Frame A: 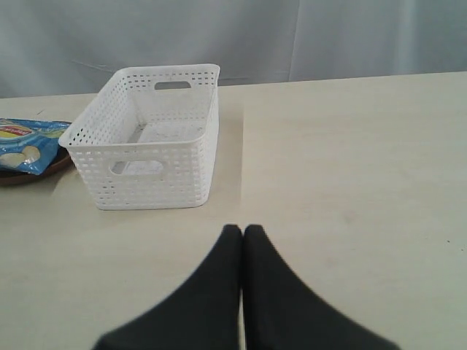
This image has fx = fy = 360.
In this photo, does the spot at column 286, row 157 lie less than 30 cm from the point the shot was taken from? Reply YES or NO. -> NO
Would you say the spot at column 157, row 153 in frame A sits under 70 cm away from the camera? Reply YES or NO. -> YES
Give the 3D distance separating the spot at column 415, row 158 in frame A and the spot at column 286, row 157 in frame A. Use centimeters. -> 15.8
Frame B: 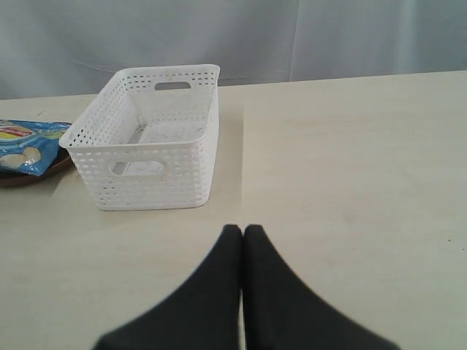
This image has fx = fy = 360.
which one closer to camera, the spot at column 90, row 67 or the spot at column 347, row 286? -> spot at column 347, row 286
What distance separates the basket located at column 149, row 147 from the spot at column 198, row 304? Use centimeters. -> 28.7
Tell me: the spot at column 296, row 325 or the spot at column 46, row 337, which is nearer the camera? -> spot at column 296, row 325
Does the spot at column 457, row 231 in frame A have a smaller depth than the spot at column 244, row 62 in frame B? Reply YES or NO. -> YES
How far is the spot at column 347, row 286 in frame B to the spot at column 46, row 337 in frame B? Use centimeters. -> 24.9
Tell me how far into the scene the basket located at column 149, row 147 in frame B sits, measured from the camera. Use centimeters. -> 34.4
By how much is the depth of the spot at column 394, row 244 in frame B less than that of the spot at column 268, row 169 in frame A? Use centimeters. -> 11.1
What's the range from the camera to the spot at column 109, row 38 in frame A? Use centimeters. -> 78.1
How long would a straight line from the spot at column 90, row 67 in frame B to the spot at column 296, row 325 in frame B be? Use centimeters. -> 86.3
